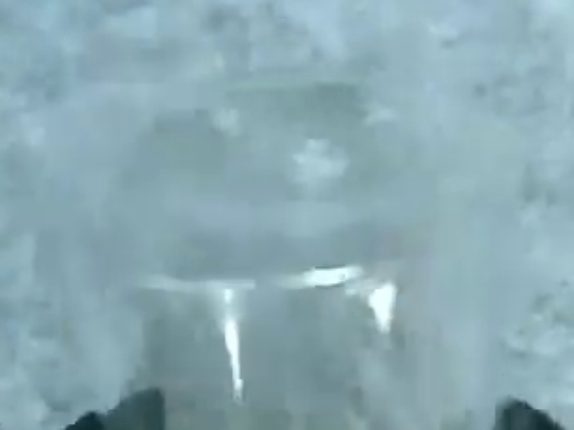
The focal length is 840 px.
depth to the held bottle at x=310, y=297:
0.104 m
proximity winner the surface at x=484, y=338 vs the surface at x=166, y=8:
the surface at x=166, y=8
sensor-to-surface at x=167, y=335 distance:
0.108 m
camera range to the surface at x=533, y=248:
0.105 m
